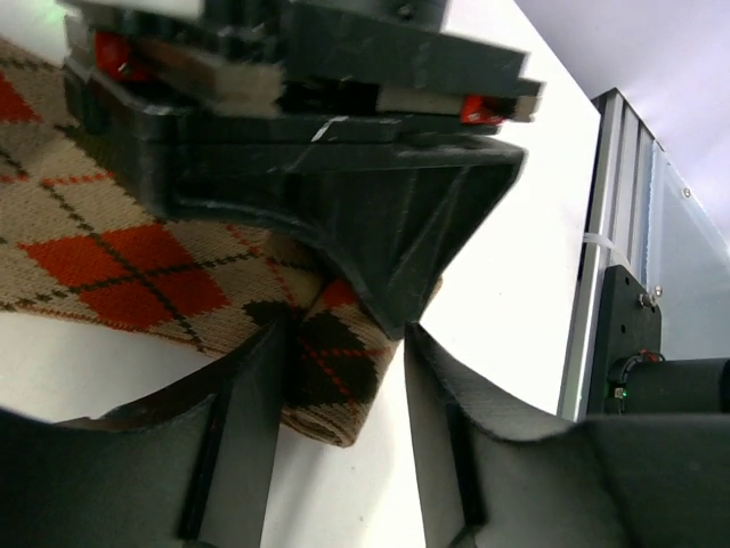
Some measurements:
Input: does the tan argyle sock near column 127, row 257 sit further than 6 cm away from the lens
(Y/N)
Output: Y
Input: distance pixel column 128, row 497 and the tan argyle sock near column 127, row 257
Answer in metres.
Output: 0.101 m
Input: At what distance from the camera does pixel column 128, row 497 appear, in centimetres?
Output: 5.7 cm
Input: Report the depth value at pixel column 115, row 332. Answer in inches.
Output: 5.4 in
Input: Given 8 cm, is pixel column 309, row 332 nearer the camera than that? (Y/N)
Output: N
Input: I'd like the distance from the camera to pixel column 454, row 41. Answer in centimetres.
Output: 8.3 cm
